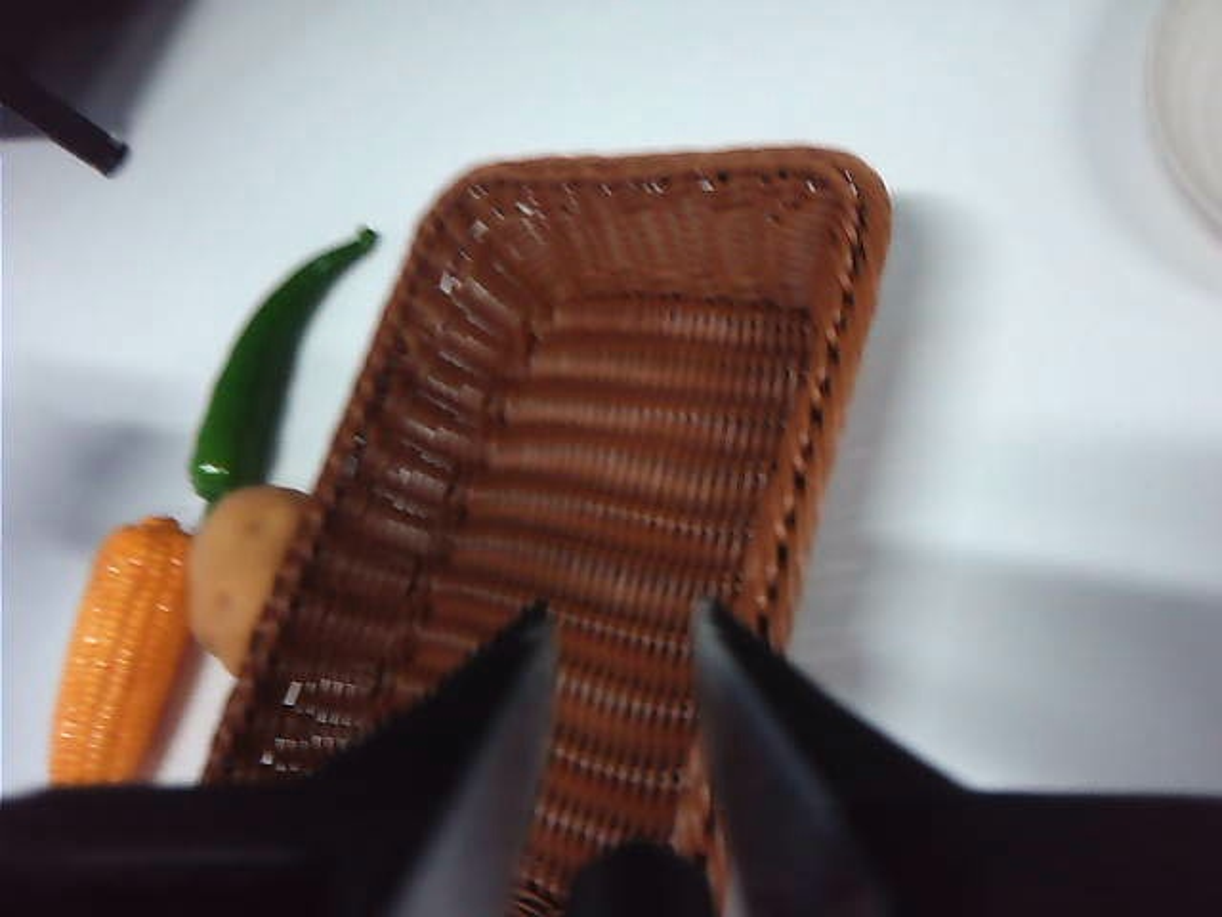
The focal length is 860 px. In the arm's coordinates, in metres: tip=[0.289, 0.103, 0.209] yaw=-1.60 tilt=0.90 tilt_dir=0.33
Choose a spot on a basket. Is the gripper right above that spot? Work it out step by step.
Basket: at (611, 480)
Going straight down, the gripper lands at: (856, 785)
Offset right in the picture ≈ -0.083 m
Offset up in the picture ≈ 0.117 m
Picture right, in the arm's axes = (cos(yaw), sin(yaw)) = (cos(-1.60), sin(-1.60)) = (-0.029, -1.000)
Picture up, in the arm's axes = (-sin(yaw), cos(yaw)) = (1.000, -0.029)
Move = offset right × picture right + offset up × picture up = -0.083 × (-0.029, -1.000) + 0.117 × (1.000, -0.029) = (0.119, 0.080) m
Target = tip + move = (0.289, 0.103) + (0.119, 0.080) = (0.408, 0.183) m
Length of the move = √(0.119² + 0.080²) = 0.143 m
Lined up (within 0.02 m)? 0.143 ≥ 0.02, so no
